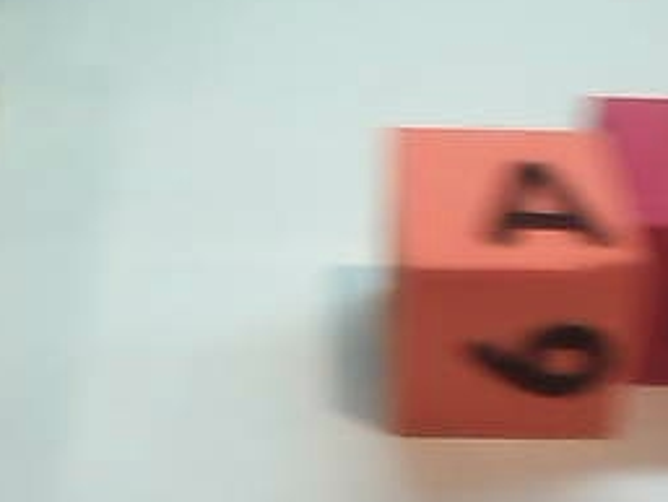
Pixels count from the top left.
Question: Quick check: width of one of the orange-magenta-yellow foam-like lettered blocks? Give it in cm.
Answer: 5.3 centimeters

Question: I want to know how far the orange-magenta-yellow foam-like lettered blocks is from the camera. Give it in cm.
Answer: 24.0 centimeters

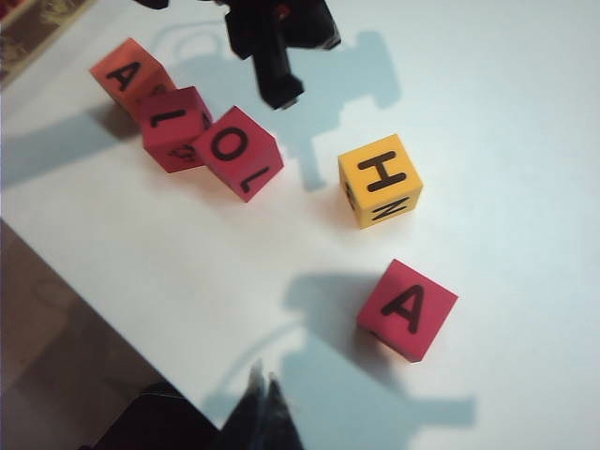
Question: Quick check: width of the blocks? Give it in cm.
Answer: 6.5 centimeters

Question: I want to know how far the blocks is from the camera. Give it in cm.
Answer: 35.0 centimeters

